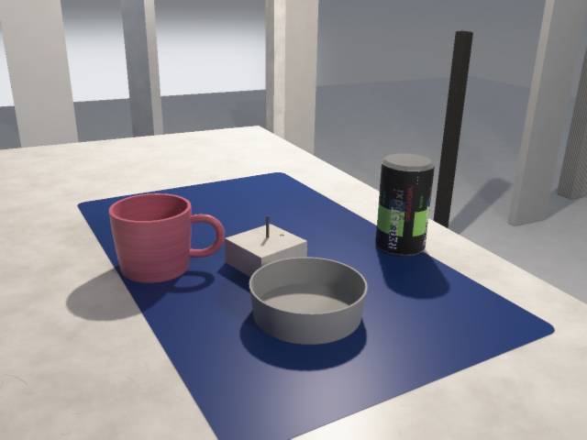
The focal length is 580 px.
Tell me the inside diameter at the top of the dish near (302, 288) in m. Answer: Approx. 0.119 m.
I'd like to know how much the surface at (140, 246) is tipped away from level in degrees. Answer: Approx. 86 deg.
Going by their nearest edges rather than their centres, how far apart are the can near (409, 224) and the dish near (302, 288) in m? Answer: Approx. 0.119 m.
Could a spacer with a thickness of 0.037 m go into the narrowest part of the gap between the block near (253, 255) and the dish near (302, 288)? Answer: No.
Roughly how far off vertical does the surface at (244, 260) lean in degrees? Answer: Approx. 0 deg.
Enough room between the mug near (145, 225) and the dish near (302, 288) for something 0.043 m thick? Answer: Yes.
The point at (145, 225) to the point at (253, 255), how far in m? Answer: Approx. 0.128 m.
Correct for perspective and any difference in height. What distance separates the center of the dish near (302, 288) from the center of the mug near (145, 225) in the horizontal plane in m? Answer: Approx. 0.211 m.
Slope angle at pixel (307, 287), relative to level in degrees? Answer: Approx. 2 deg.
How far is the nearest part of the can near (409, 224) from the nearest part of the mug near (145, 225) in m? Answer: Approx. 0.203 m.
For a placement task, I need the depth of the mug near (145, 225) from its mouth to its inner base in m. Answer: Approx. 0.072 m.
